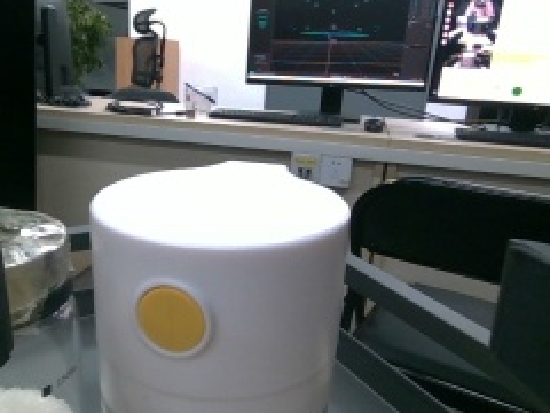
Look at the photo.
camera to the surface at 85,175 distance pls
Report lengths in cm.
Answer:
Around 166 cm.
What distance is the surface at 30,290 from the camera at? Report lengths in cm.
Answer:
Around 15 cm.
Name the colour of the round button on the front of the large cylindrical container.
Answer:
Yellow
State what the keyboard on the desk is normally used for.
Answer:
Typing on a computer
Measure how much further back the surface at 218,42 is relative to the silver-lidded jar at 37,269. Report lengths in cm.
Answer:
Around 287 cm.
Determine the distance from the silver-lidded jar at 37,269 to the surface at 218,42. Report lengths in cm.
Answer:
Around 306 cm.
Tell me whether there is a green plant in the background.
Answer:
Yes, there is a green plant at the upper left.
